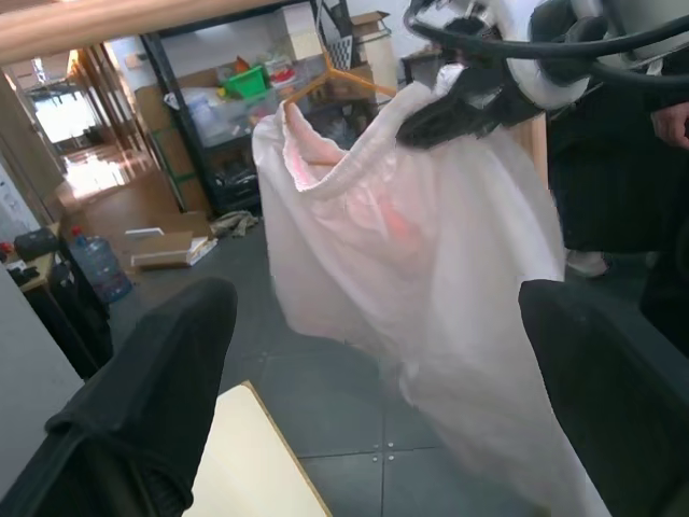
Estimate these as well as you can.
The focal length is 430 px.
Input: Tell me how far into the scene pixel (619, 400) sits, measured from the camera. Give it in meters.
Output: 0.068 meters from the camera.
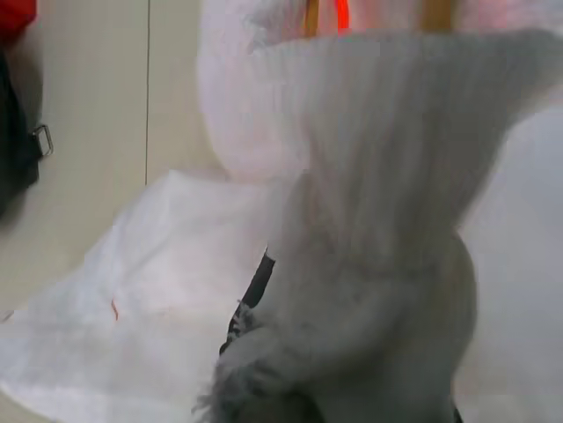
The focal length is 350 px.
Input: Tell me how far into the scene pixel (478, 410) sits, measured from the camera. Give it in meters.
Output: 0.129 meters from the camera.
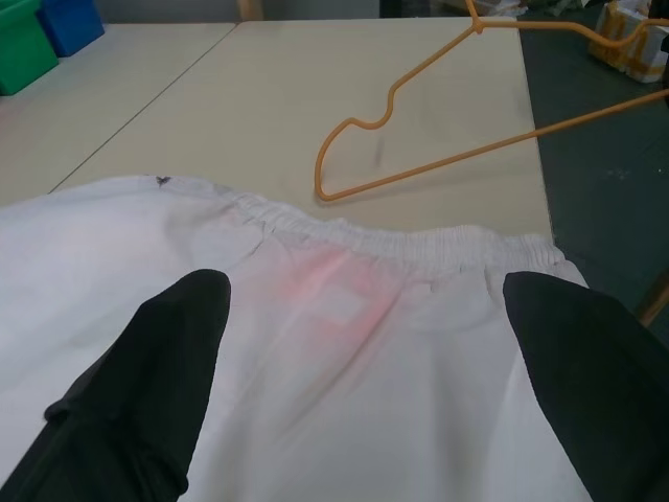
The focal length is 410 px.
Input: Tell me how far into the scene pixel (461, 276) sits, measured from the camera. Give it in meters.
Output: 0.229 meters from the camera.
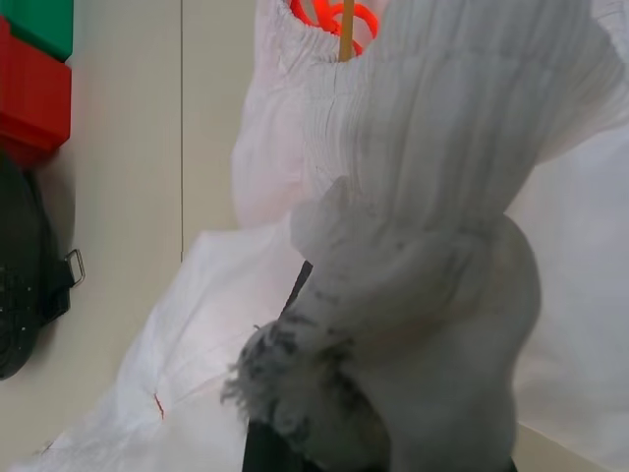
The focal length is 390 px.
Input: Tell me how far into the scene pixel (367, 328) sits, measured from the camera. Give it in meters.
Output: 0.069 meters from the camera.
